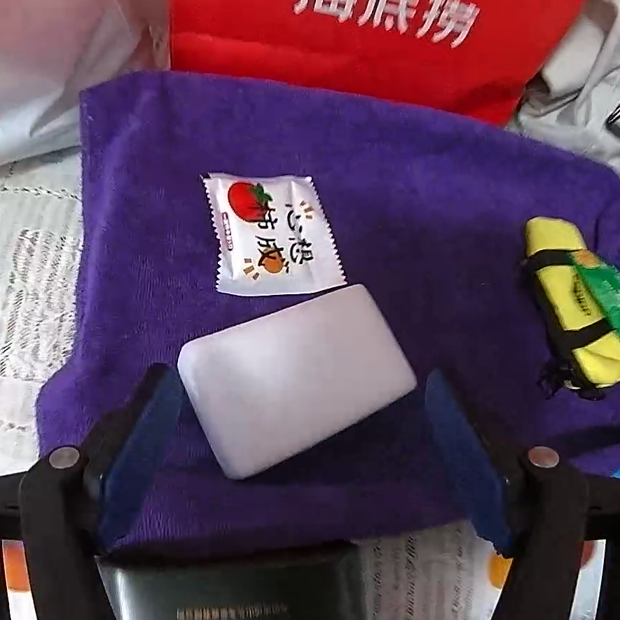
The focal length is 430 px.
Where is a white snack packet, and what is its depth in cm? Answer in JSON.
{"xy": [272, 232], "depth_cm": 19.9}
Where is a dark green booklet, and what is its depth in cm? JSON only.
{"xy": [241, 614], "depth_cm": 8.7}
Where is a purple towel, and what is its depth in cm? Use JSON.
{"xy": [451, 194], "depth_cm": 24.7}
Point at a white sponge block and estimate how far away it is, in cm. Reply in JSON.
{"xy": [297, 380], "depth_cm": 14.1}
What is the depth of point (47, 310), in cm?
17.3
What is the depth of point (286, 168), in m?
0.223
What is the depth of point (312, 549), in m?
0.108
